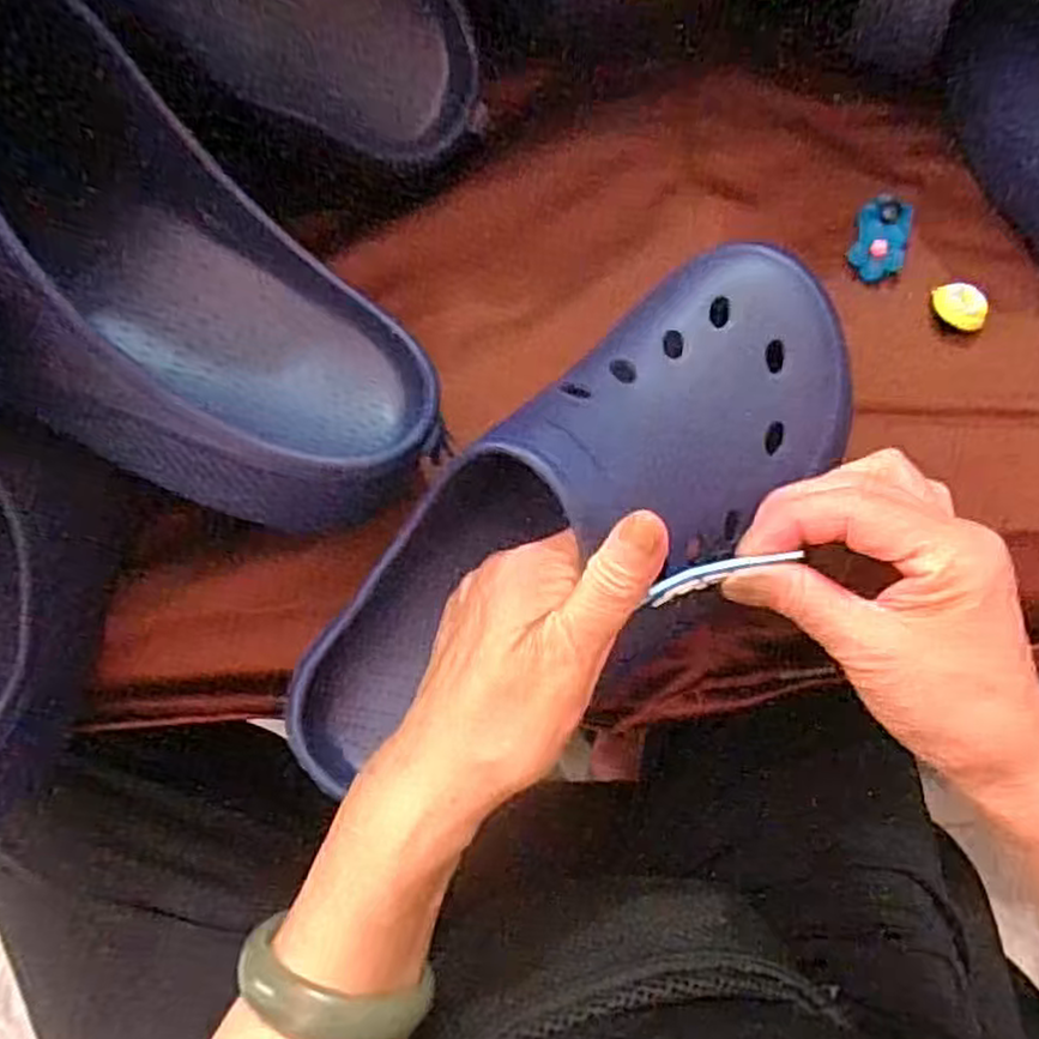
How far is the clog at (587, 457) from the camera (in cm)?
32.1
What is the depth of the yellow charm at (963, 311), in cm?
38.5
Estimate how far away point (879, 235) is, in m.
0.390
